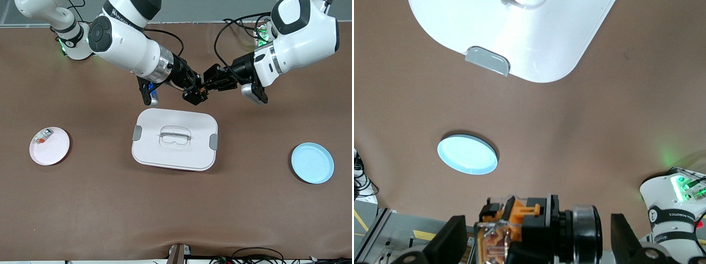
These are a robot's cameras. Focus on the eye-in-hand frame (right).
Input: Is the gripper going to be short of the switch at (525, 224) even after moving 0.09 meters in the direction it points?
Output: no
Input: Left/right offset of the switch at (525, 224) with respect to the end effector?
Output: left 1.5 centimeters
